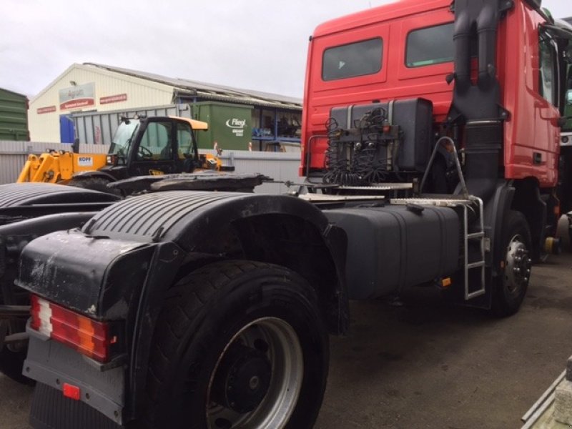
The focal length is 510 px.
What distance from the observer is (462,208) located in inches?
164

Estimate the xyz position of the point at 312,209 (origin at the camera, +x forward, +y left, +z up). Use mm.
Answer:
(2562, -132, 27)

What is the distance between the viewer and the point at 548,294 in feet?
19.0

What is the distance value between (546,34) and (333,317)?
4090 mm

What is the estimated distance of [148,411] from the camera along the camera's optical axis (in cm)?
187

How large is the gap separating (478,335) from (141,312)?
3.50m

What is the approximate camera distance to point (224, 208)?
2150mm

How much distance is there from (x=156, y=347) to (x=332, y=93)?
4.26 meters

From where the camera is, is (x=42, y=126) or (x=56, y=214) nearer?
(x=56, y=214)

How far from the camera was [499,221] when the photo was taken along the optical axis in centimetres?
446

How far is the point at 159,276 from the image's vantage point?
1.89 metres

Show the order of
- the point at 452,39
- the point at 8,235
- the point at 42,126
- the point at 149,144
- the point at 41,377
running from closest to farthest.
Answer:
the point at 41,377 < the point at 8,235 < the point at 452,39 < the point at 149,144 < the point at 42,126

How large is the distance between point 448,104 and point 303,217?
2.86m

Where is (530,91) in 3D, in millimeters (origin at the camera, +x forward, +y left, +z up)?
(4719, -2272, 1148)

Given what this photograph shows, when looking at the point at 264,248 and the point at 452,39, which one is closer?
the point at 264,248

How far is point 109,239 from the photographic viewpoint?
212 cm

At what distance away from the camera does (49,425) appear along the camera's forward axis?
87.6 inches

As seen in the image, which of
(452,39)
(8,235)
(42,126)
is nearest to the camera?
(8,235)

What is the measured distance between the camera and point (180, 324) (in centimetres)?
195

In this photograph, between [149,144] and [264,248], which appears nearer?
[264,248]

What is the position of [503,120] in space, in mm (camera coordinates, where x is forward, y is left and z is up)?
(4488, -1927, 832)

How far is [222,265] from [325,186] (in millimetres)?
2636

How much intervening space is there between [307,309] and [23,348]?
1.95 m
